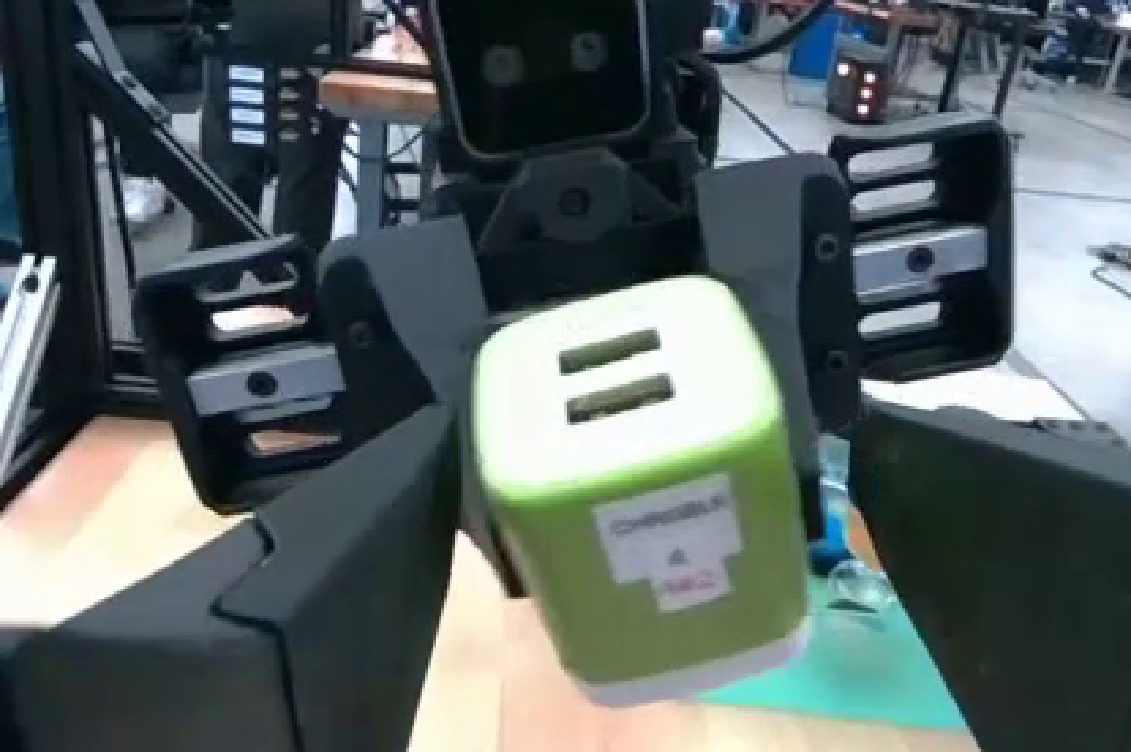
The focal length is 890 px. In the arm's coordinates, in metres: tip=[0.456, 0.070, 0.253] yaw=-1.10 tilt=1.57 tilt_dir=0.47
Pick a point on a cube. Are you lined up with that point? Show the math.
Cube: at (630, 502)
Spot straight below the gripper: (670, 444)
Error right in the picture ≈ -0.006 m
Error up in the picture ≈ -0.019 m
Picture right, in the arm's axes = (cos(yaw), sin(yaw)) = (cos(-1.10), sin(-1.10)) = (0.454, -0.891)
Picture up, in the arm's axes = (-sin(yaw), cos(yaw)) = (0.891, 0.454)
Move = error right × picture right + error up × picture up = -0.006 × (0.454, -0.891) + (-0.019) × (0.891, 0.454) = (-0.020, -0.003) m
Target = tip + move = (0.456, 0.070) + (-0.020, -0.003) = (0.436, 0.067) m
Distance to move = √((-0.020)² + (-0.003)²) = 0.02022 m
Lined up (within 0.02 m)? 0.02022 ≥ 0.02, so no
